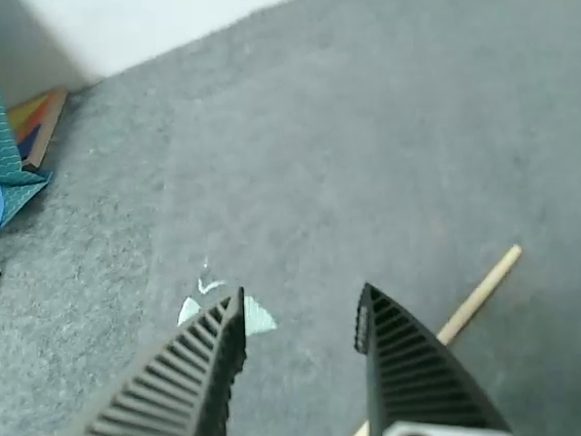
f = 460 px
Query: What is the depth value of the chopstick seen at x=479, y=298?
Result: about 22.5 centimeters
Query: Range to the spot at pixel x=214, y=41?
Result: about 45.5 centimeters
Query: Report the depth value at the pale teal scrap seen at x=255, y=316.
Result: about 26.8 centimeters
Query: Let me know whether the spot at pixel x=540, y=292 is farther from the camera than 32 centimeters. Reply YES or NO.
Result: NO
Query: What's the depth to the spot at pixel x=359, y=31?
Result: about 37.4 centimeters
Query: The spot at pixel x=83, y=346 vs the spot at pixel x=264, y=381, which is nearer the lens?
Result: the spot at pixel x=264, y=381
